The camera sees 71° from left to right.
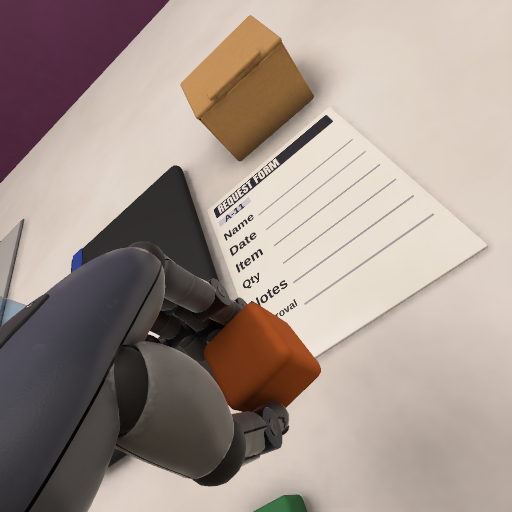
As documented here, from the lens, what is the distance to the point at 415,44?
1.415ft

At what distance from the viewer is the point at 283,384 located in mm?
169

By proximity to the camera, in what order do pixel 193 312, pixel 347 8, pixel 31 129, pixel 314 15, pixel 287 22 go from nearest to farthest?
pixel 193 312 → pixel 347 8 → pixel 314 15 → pixel 287 22 → pixel 31 129

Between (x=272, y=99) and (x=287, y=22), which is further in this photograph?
(x=287, y=22)

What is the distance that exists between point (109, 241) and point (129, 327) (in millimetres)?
553

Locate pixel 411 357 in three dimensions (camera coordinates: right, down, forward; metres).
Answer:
(0.121, 0.079, 0.277)

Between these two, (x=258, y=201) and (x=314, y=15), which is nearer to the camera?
(x=258, y=201)

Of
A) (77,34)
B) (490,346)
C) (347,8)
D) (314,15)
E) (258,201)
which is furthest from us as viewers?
(77,34)

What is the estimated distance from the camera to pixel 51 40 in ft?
5.849

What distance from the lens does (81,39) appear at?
71.54 inches

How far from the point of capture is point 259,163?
50.3cm

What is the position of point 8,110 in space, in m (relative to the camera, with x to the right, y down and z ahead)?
(-1.339, -0.787, 1.929)

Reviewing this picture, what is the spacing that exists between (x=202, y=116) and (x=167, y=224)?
0.160m

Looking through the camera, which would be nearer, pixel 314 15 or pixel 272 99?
pixel 272 99

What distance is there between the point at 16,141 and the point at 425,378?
2.444 metres

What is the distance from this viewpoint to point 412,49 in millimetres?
430

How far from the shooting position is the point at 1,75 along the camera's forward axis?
1.816 meters

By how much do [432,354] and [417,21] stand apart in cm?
41.6

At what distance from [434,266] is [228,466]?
24.7 centimetres

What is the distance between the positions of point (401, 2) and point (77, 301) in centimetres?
58.1

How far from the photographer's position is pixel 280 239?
40.9cm

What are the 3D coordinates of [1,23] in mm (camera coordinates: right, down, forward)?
(-1201, -1097, 1682)

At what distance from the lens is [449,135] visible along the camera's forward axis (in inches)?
13.65
